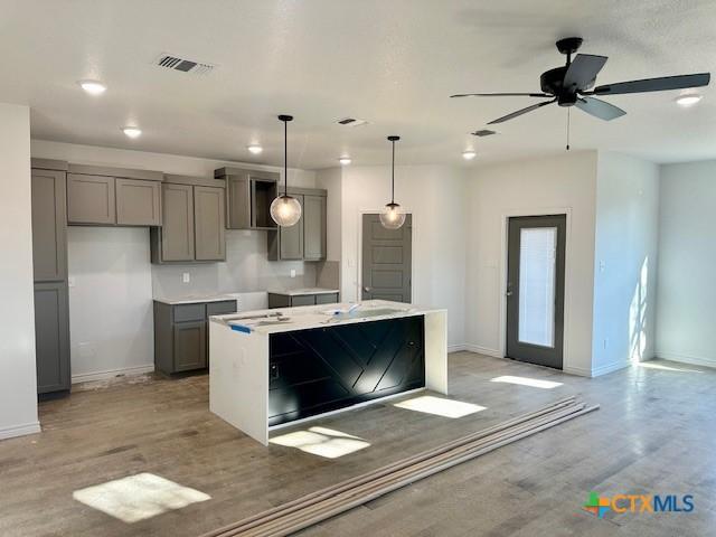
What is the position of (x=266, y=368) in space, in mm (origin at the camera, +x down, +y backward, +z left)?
(756, -3738, 689)

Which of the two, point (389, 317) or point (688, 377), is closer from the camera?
point (389, 317)

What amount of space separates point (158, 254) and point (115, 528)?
3.57m

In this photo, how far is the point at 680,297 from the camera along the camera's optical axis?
6.68 meters

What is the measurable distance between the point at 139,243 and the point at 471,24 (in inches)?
185

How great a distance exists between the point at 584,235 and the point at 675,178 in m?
1.95

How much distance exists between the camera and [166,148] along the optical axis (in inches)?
223

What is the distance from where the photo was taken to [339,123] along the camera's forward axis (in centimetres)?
459

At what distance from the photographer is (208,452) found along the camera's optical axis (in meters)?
3.68

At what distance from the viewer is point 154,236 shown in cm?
580

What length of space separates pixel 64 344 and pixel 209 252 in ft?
6.09

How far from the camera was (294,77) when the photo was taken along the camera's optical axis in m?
3.32

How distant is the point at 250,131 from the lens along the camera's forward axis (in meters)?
4.83

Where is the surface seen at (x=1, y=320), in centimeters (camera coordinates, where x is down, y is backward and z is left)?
(41, -389, 280)

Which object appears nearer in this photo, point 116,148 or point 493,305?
point 116,148

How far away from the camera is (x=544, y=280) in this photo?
639cm

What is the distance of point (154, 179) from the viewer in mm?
5590

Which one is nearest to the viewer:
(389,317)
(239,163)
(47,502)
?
(47,502)

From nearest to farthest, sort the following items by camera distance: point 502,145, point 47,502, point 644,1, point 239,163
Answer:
1. point 644,1
2. point 47,502
3. point 502,145
4. point 239,163

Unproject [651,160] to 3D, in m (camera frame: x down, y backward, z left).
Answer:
(-1.42, -6.52, -3.87)

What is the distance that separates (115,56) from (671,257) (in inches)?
274

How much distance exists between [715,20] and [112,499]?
4.23m
